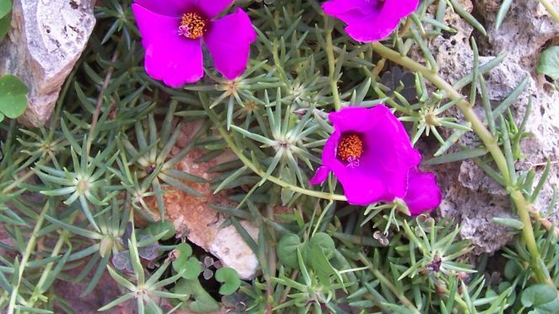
Query: Quick one: depth of the weathered rock at <543, 102> in inches? Answer in a sentence.
Result: The weathered rock at <543, 102> sits 15.1 inches from the camera.
Query: Give me the direct distance from the clover-shaped leaf at <540, 304> to the magenta flower at <192, 23>. Measure in inches. Answer in a sentence.
Result: The direct distance between the clover-shaped leaf at <540, 304> and the magenta flower at <192, 23> works out to 6.6 inches.
